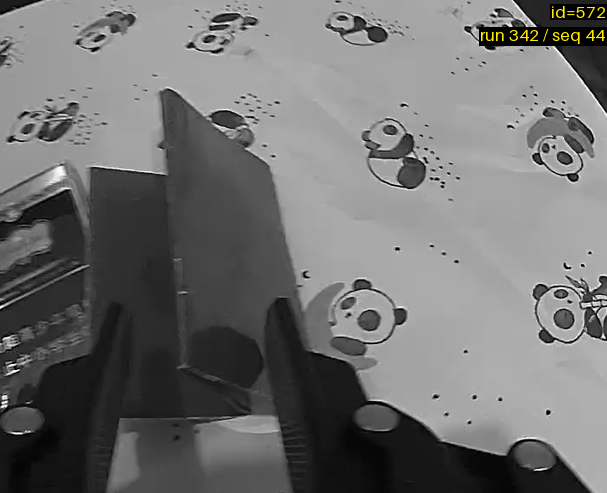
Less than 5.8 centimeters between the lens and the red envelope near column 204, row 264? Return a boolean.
false

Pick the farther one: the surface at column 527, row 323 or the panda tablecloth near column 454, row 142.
the panda tablecloth near column 454, row 142

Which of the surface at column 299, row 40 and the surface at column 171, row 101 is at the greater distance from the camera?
the surface at column 299, row 40

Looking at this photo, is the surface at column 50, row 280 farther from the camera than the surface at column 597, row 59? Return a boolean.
false

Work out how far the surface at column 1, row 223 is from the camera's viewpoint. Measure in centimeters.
about 17.3 centimeters

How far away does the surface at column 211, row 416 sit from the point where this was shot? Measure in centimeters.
about 14.1 centimeters

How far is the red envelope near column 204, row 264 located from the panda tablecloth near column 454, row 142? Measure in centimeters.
about 11.6 centimeters

